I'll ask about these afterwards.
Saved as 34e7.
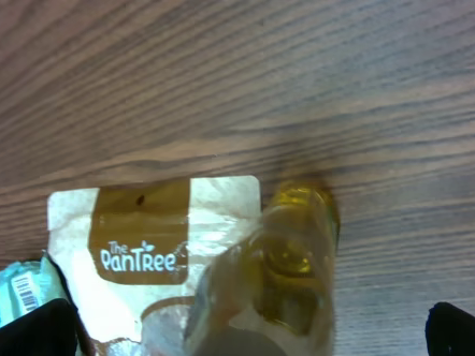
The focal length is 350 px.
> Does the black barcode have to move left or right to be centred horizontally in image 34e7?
Right
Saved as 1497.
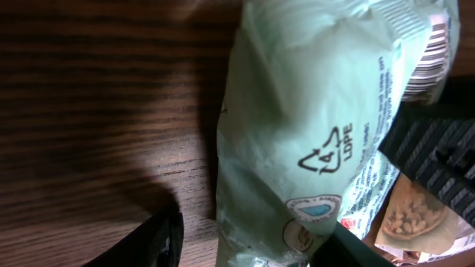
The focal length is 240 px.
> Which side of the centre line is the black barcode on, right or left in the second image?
Right
